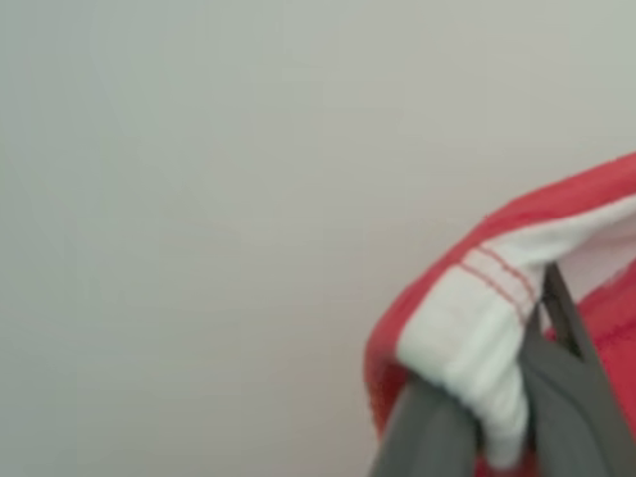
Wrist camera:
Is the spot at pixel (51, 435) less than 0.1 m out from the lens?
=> nope
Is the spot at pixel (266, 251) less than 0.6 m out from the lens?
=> yep
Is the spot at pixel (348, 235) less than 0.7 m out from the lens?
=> yep
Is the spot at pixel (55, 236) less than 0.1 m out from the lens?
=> nope
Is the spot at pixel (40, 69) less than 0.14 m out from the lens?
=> nope
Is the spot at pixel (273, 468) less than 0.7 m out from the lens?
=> yep
